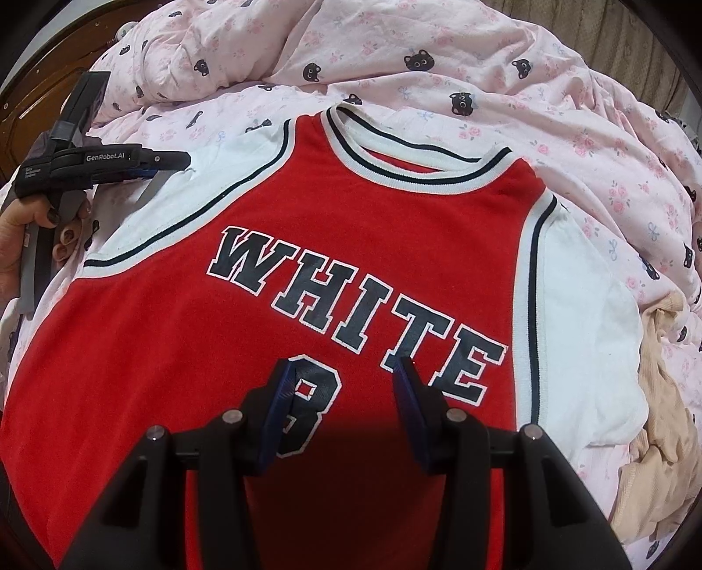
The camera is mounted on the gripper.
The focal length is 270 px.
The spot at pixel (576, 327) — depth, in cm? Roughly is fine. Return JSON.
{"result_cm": 12}
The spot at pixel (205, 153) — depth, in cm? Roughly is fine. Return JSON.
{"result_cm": 22}
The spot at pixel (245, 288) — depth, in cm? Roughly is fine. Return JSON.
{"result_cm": 14}
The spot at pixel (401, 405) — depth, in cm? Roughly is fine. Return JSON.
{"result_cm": 10}
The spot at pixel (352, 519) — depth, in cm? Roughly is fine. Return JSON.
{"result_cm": 8}
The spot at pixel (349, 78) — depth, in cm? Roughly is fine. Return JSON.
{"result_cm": 25}
